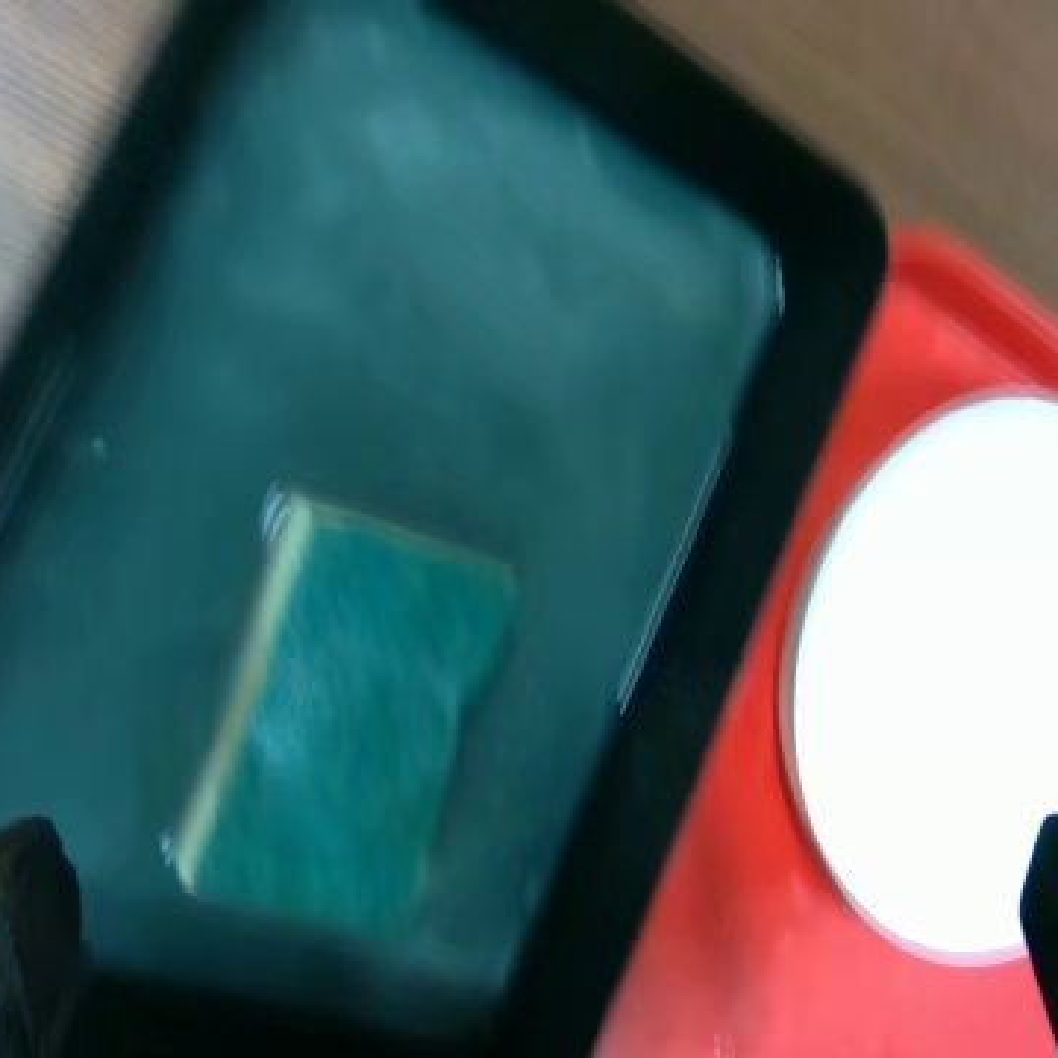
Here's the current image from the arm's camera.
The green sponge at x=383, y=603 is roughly 0.054 m across.
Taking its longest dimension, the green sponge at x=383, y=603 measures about 0.092 m.
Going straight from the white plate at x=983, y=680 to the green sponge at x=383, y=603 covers 0.225 m.
